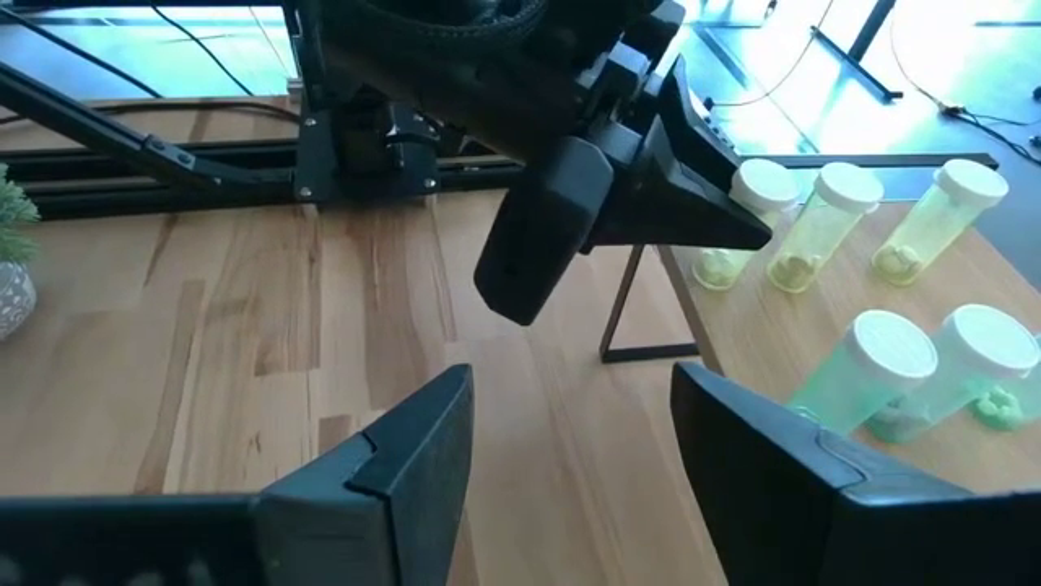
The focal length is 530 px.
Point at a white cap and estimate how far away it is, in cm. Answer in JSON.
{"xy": [848, 186], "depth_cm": 22.9}
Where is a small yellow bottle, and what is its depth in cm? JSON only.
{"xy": [966, 192], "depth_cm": 23.6}
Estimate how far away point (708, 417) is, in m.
0.09
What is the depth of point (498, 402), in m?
0.37
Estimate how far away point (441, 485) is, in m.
0.08
